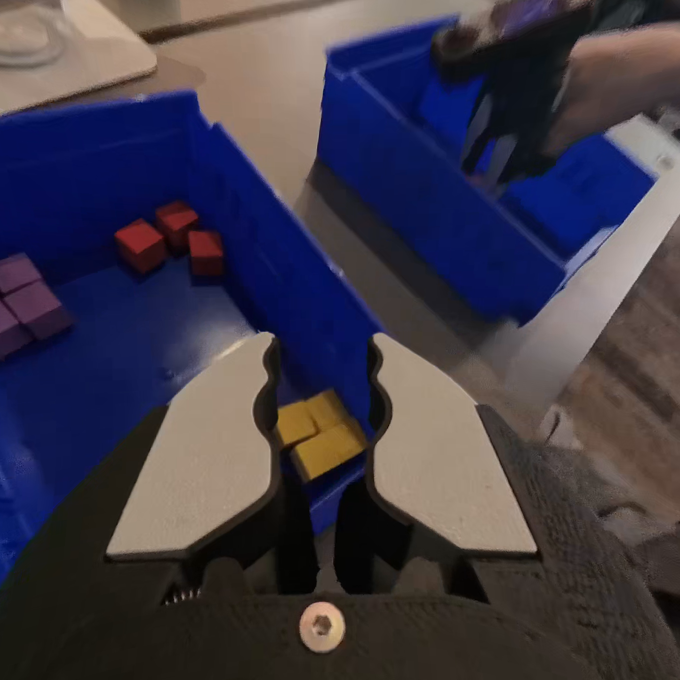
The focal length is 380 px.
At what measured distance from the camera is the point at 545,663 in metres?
0.044

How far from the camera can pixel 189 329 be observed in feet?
0.971

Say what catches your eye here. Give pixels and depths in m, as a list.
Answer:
- blue bin (35,130): 0.230 m
- white monitor stand (35,42): 0.379 m
- grey table (264,12): 0.536 m
- wood floor (655,306): 1.692 m

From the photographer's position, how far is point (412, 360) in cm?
11.0

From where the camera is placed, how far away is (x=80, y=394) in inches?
9.90

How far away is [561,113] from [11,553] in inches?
18.37

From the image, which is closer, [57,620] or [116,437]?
[57,620]

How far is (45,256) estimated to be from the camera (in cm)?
28.6

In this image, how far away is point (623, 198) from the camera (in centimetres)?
42.8

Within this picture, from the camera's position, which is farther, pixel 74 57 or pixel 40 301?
pixel 74 57

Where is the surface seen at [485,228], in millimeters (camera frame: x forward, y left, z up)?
(330, -120, 90)

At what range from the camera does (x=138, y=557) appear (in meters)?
0.058

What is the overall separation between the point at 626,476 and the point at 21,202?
1610 millimetres

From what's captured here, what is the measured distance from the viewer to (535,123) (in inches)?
13.31

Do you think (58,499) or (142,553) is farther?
(58,499)

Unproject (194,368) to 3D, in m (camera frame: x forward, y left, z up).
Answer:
(0.282, 0.111, -0.024)

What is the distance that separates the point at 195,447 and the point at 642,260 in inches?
24.14

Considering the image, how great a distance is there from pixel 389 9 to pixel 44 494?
0.781 metres
